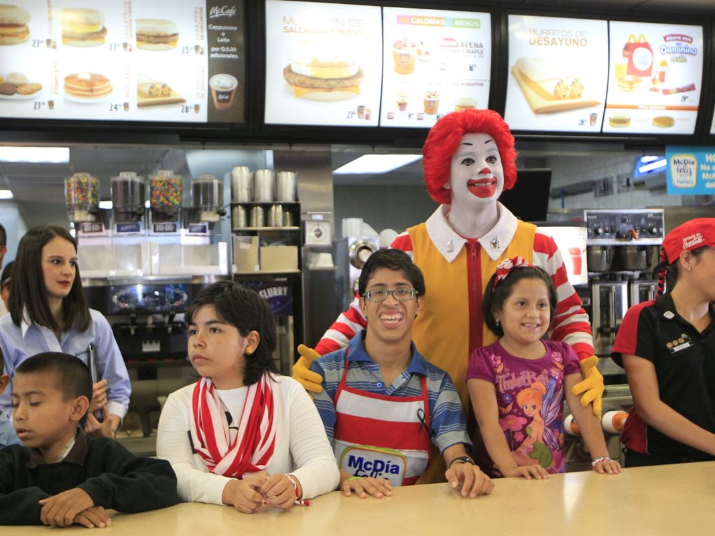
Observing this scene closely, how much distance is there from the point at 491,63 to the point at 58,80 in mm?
2235

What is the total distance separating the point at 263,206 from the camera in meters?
4.43

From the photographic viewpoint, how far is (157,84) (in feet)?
12.9

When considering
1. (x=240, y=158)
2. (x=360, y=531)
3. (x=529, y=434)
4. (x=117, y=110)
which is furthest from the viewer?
(x=240, y=158)

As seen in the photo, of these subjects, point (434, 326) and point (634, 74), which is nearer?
point (434, 326)

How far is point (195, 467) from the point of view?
6.01ft

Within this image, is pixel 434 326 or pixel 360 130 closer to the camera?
pixel 434 326

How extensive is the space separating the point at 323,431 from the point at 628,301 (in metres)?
3.60

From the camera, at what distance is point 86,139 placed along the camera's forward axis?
3.98m

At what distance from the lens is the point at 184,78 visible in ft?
13.0

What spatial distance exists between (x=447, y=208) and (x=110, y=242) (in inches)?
85.6

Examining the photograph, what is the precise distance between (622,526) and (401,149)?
3214 millimetres

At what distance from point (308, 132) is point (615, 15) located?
190 cm

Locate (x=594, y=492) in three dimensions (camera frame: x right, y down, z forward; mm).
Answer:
(537, 509, 1773)

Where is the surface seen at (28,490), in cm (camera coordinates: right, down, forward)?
(-65, 44, 157)

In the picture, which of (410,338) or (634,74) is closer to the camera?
(410,338)

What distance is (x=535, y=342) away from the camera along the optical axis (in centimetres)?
218

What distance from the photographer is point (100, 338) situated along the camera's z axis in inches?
103

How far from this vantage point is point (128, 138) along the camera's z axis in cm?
403

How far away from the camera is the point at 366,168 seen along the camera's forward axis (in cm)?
835

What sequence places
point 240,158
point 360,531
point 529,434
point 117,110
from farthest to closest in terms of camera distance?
point 240,158 → point 117,110 → point 529,434 → point 360,531

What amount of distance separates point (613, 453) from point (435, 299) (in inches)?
77.5

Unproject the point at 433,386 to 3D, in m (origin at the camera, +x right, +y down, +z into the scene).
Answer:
(0.20, 0.31, 2.09)
